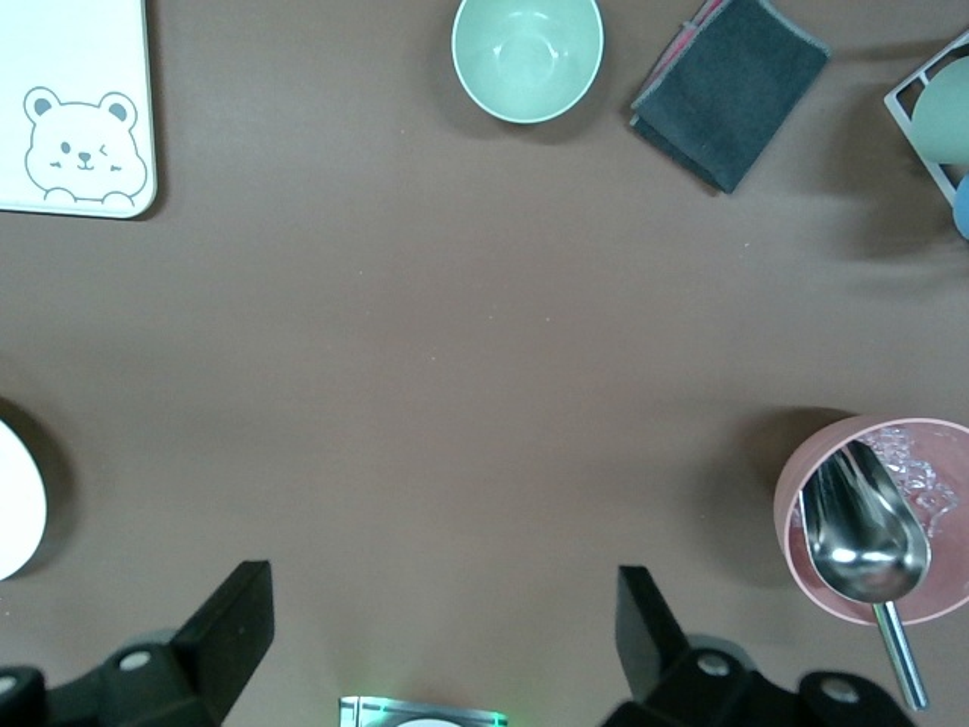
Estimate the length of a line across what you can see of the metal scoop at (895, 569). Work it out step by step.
Physical size ≈ 7.9 cm
Endpoints: (850, 599), (928, 549)
Apparent size = √((928 − 850)² + (599 − 549)²) = 93 px
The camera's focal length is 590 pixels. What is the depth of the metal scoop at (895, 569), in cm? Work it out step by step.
Distance = focal length × physical size / apparent size = 590 × 7.9 / 93 = 50.1 cm
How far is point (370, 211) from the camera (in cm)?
54.7
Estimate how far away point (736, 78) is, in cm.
48.9
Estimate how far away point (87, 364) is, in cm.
59.3
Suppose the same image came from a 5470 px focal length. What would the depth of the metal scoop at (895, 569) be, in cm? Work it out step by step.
Distance = focal length × physical size / apparent size = 5470 × 7.9 / 93 = 464.7 cm
